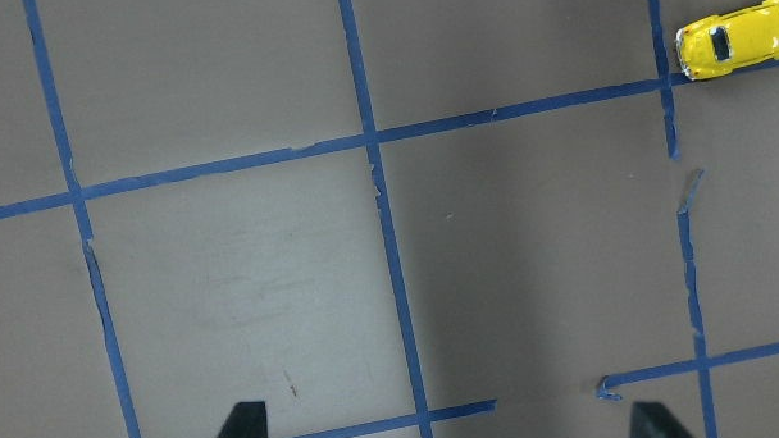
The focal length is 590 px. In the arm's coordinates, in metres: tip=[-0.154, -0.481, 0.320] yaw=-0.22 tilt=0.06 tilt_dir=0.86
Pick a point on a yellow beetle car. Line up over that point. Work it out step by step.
Yellow beetle car: at (720, 44)
Going straight down, the gripper lands at: (404, 249)
Offset right in the picture ≈ 0.241 m
Offset up in the picture ≈ 0.155 m
Picture right, in the arm's axes = (cos(yaw), sin(yaw)) = (cos(-0.22), sin(-0.22)) = (0.976, -0.218)
Picture up, in the arm's axes = (-sin(yaw), cos(yaw)) = (0.218, 0.976)
Move = offset right · picture right + offset up · picture up = 0.241 · (0.976, -0.218) + 0.155 · (0.218, 0.976) = (0.269, 0.099) m
Goal = tip + move = (-0.154, -0.481) + (0.269, 0.099) = (0.115, -0.382) m
Length of the move = √(0.269² + 0.099²) = 0.287 m
Lined up already (within 0.02 m)? 0.287 ≥ 0.02, so no
